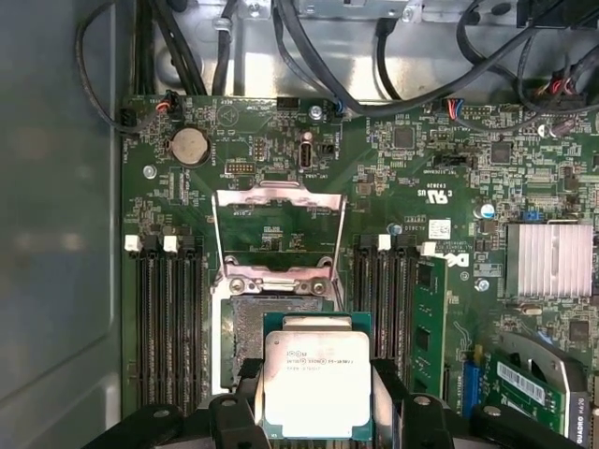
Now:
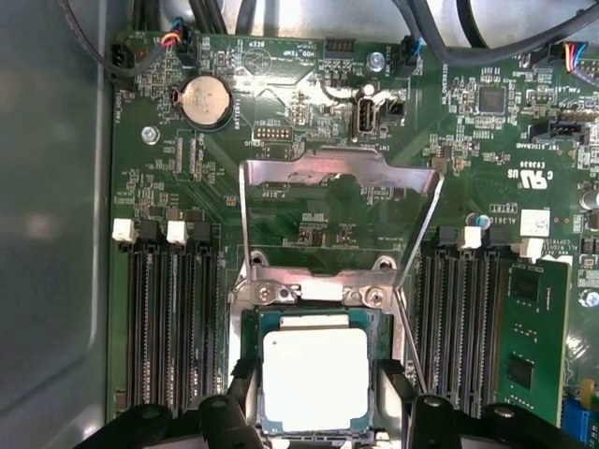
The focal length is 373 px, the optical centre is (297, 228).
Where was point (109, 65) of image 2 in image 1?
[119, 126]
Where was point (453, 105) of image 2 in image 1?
[375, 142]
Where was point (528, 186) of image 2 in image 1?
[433, 202]
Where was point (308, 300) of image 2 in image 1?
[269, 291]
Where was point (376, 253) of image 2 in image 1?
[320, 255]
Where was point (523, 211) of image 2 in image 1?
[430, 221]
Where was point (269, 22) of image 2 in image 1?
[237, 82]
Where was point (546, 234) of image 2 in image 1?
[448, 237]
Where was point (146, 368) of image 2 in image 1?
[150, 344]
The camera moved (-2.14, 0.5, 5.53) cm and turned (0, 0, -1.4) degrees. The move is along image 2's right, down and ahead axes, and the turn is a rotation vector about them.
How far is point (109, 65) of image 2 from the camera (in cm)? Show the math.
Same point in image 1: (119, 126)
Lens distortion: small
With the camera's turn undone = (119, 126) rotated by (0, 0, 1.4) degrees = (122, 122)
Shift in y = 122 - 65 = 57 px
Pixels from centre = 122 - 228 = -106 px
Depth = (focal length * move down - pixels from centre * move ahead) / shift = (373 * 0.5 - (-106) * 5.53) / 57 = (186.5 - (-586.18)) / 57 = 772.68 / 57 = 13.6 cm
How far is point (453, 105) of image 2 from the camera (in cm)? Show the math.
Same point in image 1: (375, 142)
Lens distortion: small
With the camera's turn undone = (375, 142) rotated by (0, 0, 1.4) degrees = (377, 144)
Shift in x = 377 - 453 = -76 px
Pixels from centre = 377 - 297 = 80 px
Depth = (focal length * move right - pixels from centre * move ahead) / shift = (373 * (-2.14) - 80 * 5.53) / (-76) = (-798.22 - 442.4) / (-76) = -1240.62 / (-76) = 16.3 cm
